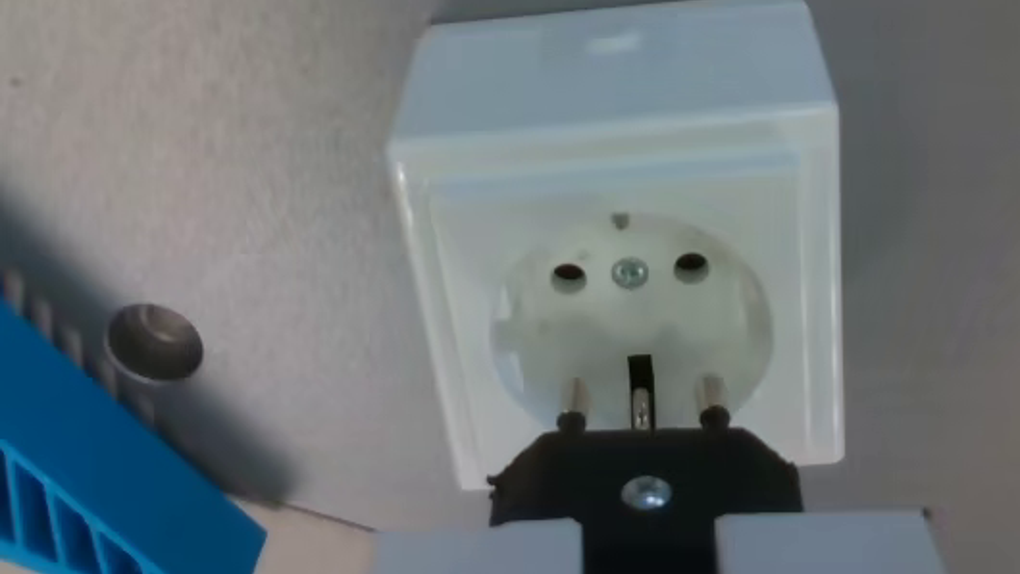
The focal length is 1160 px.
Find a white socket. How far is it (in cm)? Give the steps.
Pixel: (618, 145)
Endpoints: (412, 258), (838, 225)
Size in the image = sqrt((838 - 412)**2 + (258 - 225)**2) = 427 px
True size ~ 5.9 cm
Depth = focal length * true size / size in the image = 1160 * 5.9 / 427 = 16.0 cm
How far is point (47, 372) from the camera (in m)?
0.214
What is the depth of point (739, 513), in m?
0.111
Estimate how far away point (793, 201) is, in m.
0.155
